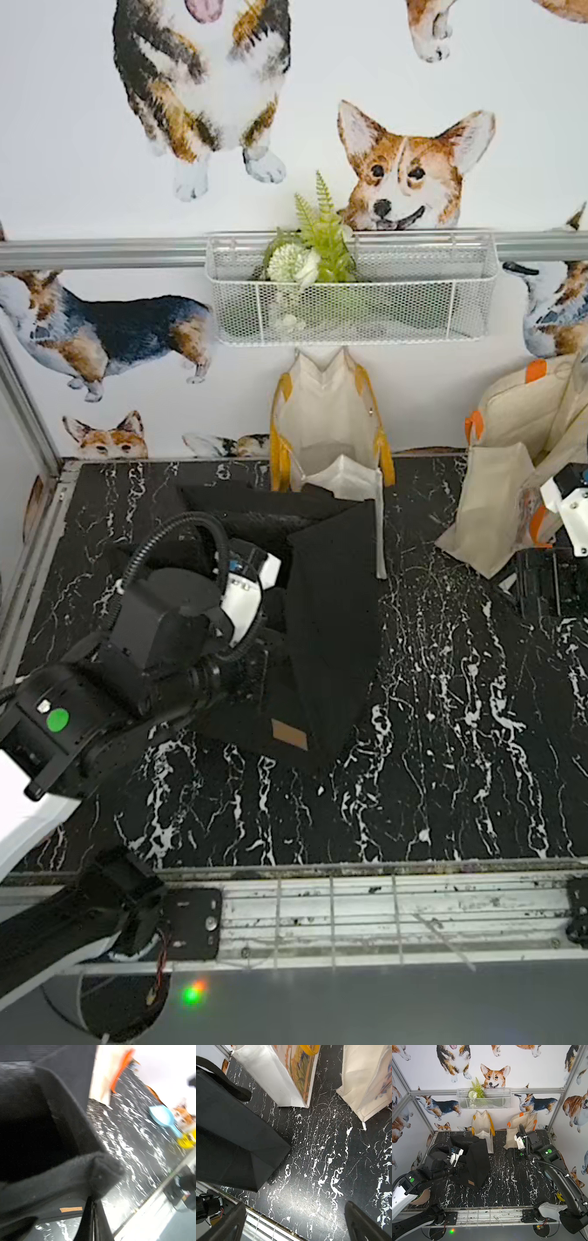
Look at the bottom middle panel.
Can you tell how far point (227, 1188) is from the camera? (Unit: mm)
roughly 522 millimeters
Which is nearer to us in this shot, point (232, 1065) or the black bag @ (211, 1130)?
the black bag @ (211, 1130)
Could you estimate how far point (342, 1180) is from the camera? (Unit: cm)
roughly 34.4 centimeters
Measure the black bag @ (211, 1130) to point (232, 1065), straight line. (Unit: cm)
roughly 63.0 centimeters
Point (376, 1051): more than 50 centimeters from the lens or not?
no
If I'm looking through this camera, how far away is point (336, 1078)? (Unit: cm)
roughly 40.7 centimeters
